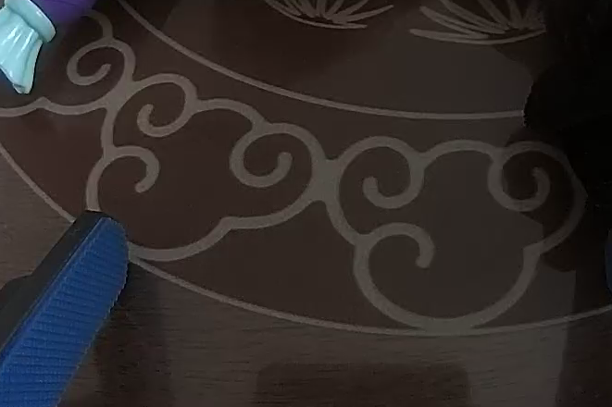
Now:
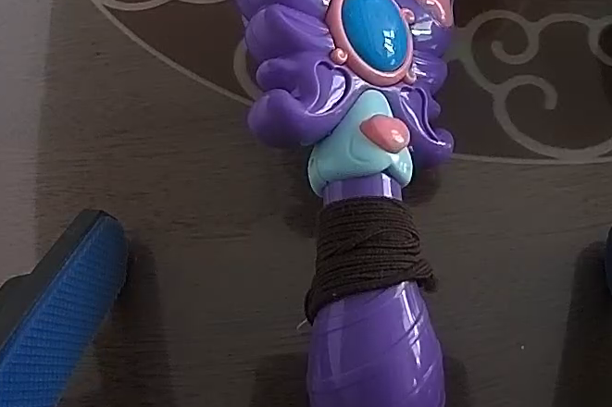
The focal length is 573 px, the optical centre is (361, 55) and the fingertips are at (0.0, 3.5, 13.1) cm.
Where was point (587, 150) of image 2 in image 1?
[462, 319]
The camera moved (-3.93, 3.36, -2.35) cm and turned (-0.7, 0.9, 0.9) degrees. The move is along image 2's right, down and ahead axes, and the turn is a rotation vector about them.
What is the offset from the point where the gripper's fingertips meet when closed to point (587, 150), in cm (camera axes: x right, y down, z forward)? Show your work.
In image 1: (462, 319)
Lens distortion: too large to triangulate
Estimated depth ~ 14.6 cm
Right of the camera ~ 6.1 cm
Down from the camera ~ 2.6 cm
Offset = (right, down, depth) - fingertips = (6.1, 2.6, 14.6) - (0.0, 3.5, 13.1) = (6.1, -0.9, 1.5) cm
Would the fingertips close on that exact spot? no
